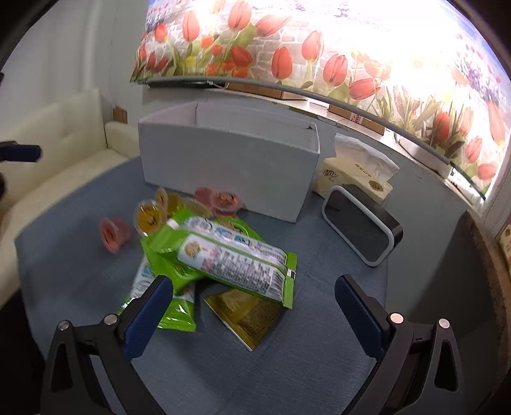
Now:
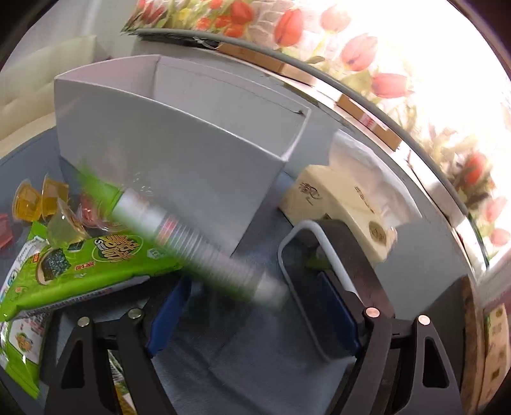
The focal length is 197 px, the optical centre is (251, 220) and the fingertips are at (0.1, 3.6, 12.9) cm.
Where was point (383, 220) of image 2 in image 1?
[377, 179]
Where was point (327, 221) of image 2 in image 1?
[345, 185]
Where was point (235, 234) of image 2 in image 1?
[296, 207]
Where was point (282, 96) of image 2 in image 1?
[295, 119]
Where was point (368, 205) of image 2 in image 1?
[366, 172]
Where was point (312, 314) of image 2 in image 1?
[353, 239]
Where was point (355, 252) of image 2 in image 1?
[366, 198]
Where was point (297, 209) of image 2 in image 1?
[324, 187]
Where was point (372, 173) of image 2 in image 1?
[362, 153]
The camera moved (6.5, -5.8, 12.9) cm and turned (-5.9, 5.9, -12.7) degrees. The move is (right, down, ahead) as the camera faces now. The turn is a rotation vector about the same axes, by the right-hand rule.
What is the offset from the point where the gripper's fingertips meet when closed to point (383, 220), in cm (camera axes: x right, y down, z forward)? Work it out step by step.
In image 1: (377, 179)
Lens distortion: too large to triangulate
Estimated depth ≈ 19.0 cm
Right of the camera ≈ 15.2 cm
Down from the camera ≈ 0.0 cm
Offset = (right, down, depth) − fingertips = (15.2, 0.0, 19.0) − (0.1, 3.6, 12.9) = (15.1, -3.6, 6.1) cm
Would closing now pinch that exact spot? no
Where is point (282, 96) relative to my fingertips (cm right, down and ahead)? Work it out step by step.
In image 1: (295, 119)
Lens distortion: too large to triangulate
Estimated depth ≈ 23.9 cm
Right of the camera ≈ 4.4 cm
Down from the camera ≈ -17.8 cm
Offset = (right, down, depth) − fingertips = (4.4, -17.8, 23.9) − (0.1, 3.6, 12.9) = (4.3, -21.4, 11.0) cm
Would closing now pinch that exact spot? no
